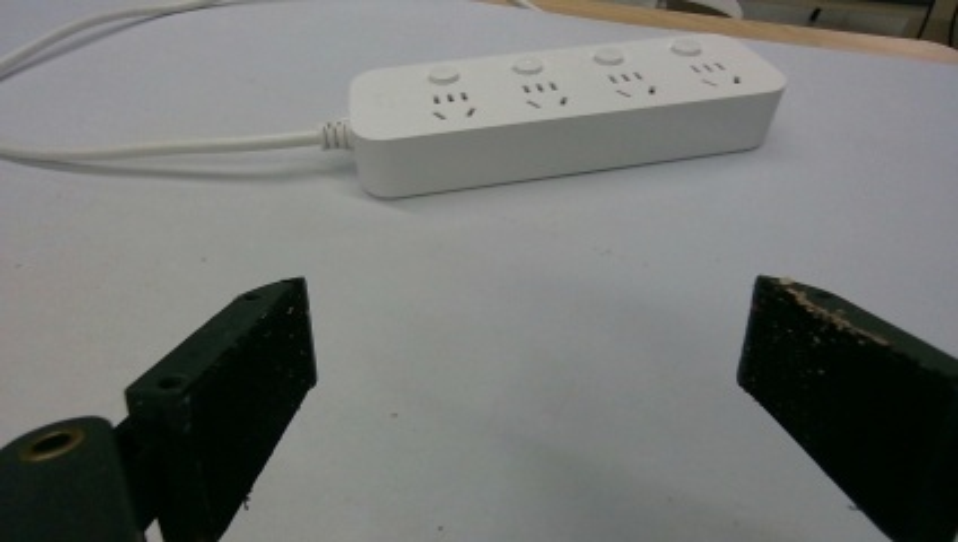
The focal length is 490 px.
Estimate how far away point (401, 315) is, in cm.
17.6
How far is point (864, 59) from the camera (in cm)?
30.0
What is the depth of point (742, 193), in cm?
21.7
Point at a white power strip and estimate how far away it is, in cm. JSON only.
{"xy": [565, 107], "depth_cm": 21.3}
